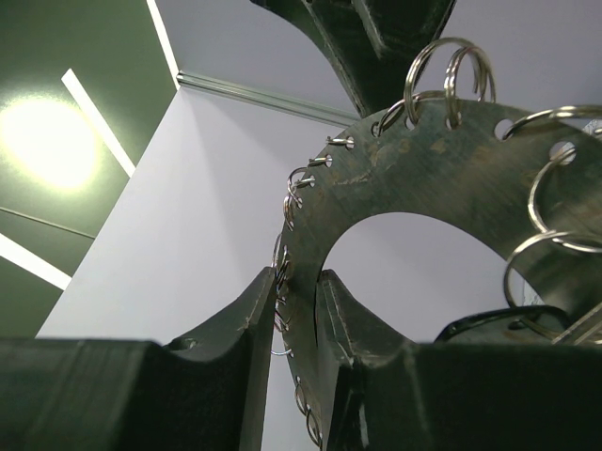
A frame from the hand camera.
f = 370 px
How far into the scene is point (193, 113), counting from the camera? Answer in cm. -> I'd say 94.8 cm.
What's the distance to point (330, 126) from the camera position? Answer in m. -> Around 0.946 m.
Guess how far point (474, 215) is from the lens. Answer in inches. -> Maybe 4.1 in.
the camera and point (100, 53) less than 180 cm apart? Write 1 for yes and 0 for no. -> 0
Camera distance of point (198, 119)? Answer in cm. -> Approximately 94.0 cm.
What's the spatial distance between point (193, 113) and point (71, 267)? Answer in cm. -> roughly 178.6 cm
